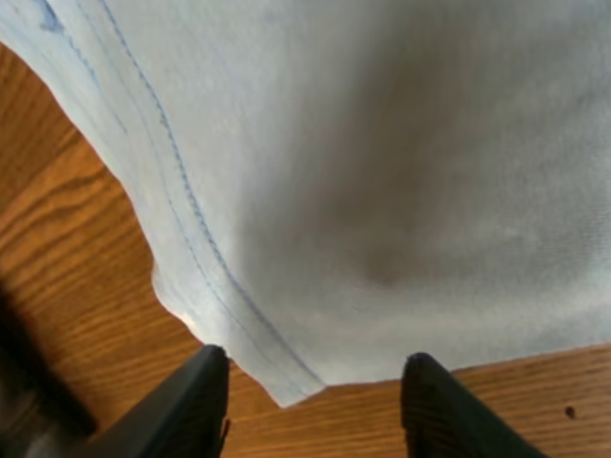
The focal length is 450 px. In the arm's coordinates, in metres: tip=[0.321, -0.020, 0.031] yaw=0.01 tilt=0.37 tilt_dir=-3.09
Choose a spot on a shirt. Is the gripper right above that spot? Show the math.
Shirt: pixel (428, 168)
Spot straight below the gripper: (360, 280)
Gap right in the picture ≈ 0.015 m
Gap up in the picture ≈ 0.035 m
Picture right, in the arm's axes = (cos(yaw), sin(yaw)) = (cos(0.01), sin(0.01)) = (1.000, 0.010)
Picture up, in the arm's axes = (-sin(yaw), cos(yaw)) = (-0.010, 1.000)
Move = gap right * picture right + gap up * picture up = 0.015 * (1.000, 0.010) + 0.035 * (-0.010, 1.000) = (0.015, 0.035) m
New position = tip + move = (0.321, -0.020) + (0.015, 0.035) = (0.336, 0.015) m
Length of the move = sqrt(0.015^2 + 0.035^2) = 0.038 m
Lined up (within 0.02 m)? 0.038 >= 0.02, so no
